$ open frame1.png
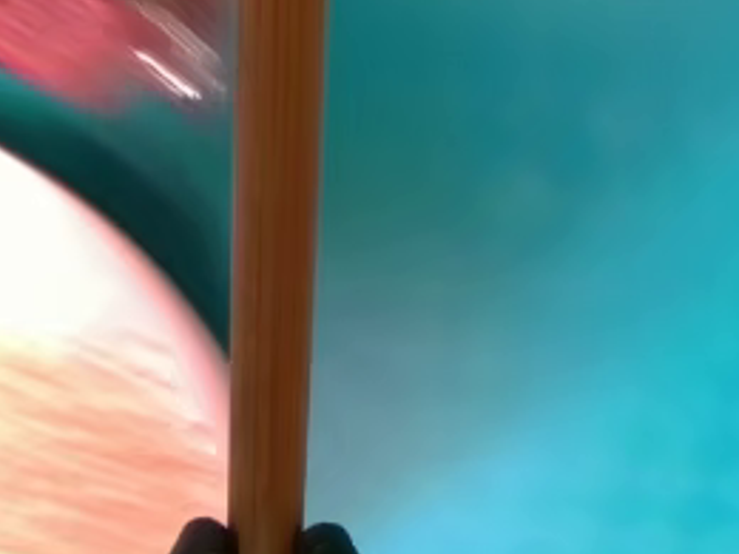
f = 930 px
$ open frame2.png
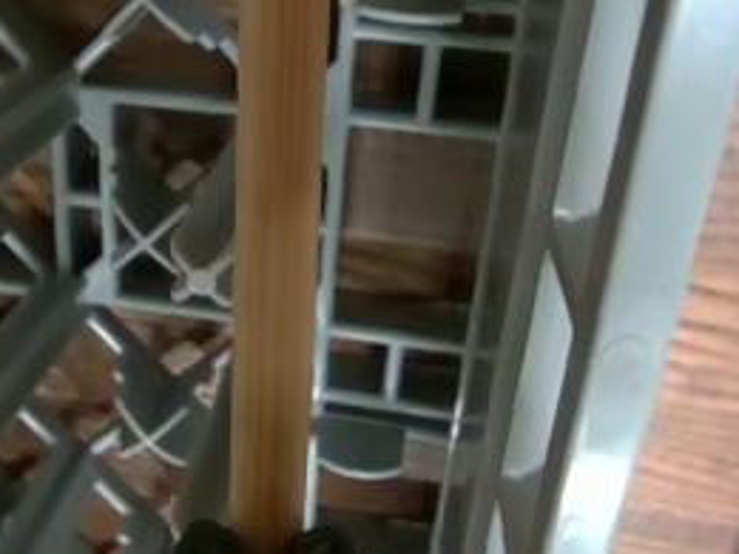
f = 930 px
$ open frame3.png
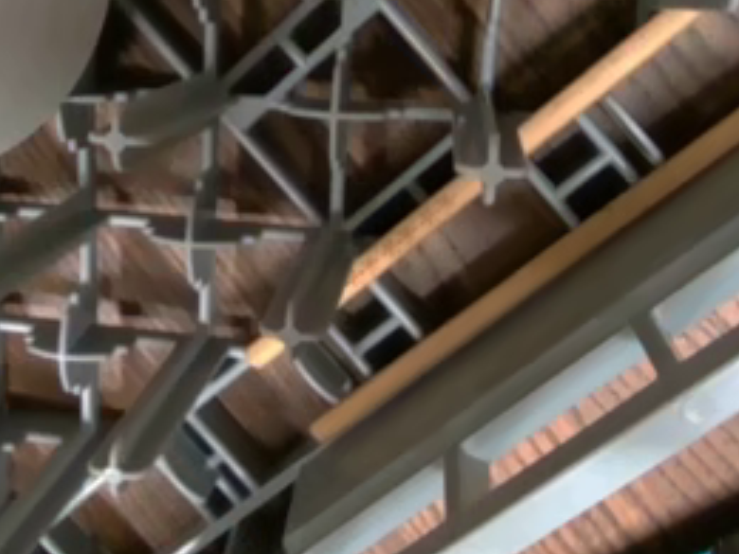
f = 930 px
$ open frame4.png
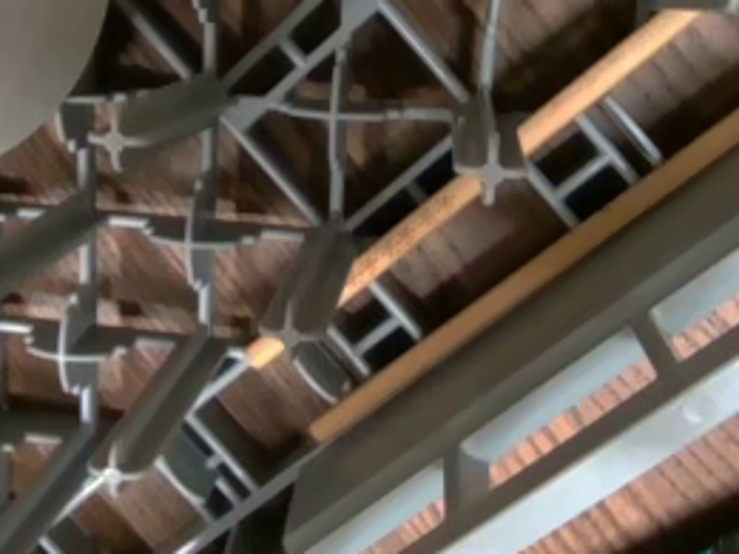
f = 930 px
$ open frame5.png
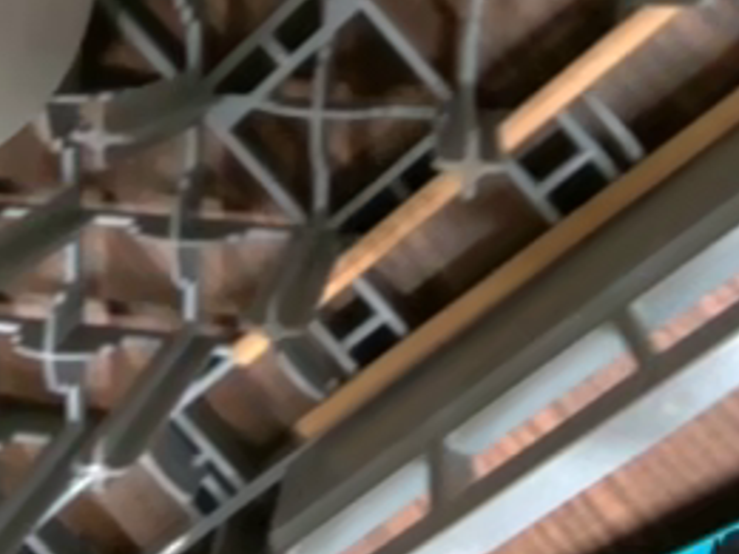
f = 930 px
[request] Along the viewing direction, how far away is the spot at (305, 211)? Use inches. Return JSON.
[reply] {"estimate_in": 10.5}
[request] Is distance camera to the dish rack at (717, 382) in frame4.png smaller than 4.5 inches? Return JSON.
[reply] {"estimate": false}
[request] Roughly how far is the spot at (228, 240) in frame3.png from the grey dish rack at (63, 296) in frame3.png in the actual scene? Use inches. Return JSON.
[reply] {"estimate_in": 2.6}
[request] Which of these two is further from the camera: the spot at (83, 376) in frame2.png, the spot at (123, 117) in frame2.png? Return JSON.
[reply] {"estimate": "spot at (83, 376) in frame2.png"}
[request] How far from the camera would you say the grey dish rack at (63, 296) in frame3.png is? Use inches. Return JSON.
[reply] {"estimate_in": 11.1}
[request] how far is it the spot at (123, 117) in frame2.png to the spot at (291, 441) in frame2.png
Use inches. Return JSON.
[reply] {"estimate_in": 5.0}
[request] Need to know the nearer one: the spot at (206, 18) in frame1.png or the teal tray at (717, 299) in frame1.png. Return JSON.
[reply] {"estimate": "spot at (206, 18) in frame1.png"}
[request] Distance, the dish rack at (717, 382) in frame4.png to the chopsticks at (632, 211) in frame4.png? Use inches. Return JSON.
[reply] {"estimate_in": 3.4}
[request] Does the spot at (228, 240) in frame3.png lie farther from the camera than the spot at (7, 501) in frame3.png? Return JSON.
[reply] {"estimate": false}
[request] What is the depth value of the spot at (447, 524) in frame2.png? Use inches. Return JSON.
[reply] {"estimate_in": 9.5}
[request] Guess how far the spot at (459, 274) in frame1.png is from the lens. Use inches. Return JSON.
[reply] {"estimate_in": 7.9}
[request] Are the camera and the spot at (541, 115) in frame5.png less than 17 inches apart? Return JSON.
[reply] {"estimate": true}
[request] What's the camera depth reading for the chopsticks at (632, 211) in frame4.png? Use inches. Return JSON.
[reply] {"estimate_in": 9.9}
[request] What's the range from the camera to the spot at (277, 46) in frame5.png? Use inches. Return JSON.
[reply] {"estimate_in": 9.7}
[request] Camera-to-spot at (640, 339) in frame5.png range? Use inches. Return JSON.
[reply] {"estimate_in": 8.1}
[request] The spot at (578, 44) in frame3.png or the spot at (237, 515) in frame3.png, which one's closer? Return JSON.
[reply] {"estimate": "spot at (578, 44) in frame3.png"}
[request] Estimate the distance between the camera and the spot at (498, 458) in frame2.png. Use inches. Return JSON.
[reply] {"estimate_in": 6.9}
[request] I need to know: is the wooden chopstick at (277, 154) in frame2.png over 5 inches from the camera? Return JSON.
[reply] {"estimate": false}
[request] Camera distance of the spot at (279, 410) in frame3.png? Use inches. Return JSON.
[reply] {"estimate_in": 11.6}
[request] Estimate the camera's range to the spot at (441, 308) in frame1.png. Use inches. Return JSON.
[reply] {"estimate_in": 8.0}
